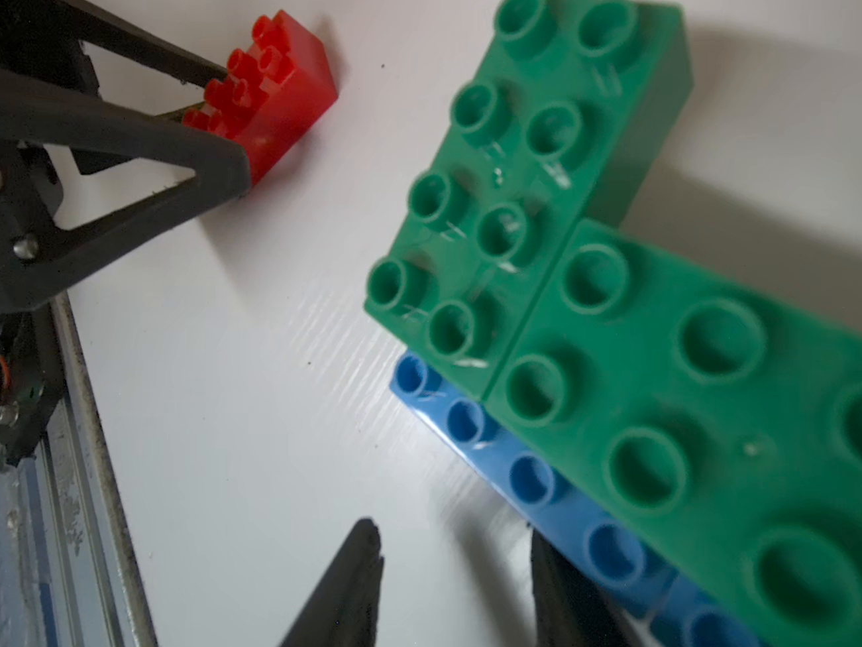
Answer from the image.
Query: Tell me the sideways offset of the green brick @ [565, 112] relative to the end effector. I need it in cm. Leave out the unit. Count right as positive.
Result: 1.9
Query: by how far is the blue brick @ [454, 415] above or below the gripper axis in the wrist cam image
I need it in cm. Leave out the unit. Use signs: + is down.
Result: -3.1
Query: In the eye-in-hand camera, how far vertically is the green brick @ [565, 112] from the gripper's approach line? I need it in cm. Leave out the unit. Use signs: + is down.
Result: -8.0
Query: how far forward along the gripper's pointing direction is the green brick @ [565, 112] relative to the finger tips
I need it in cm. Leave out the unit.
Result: 1.5
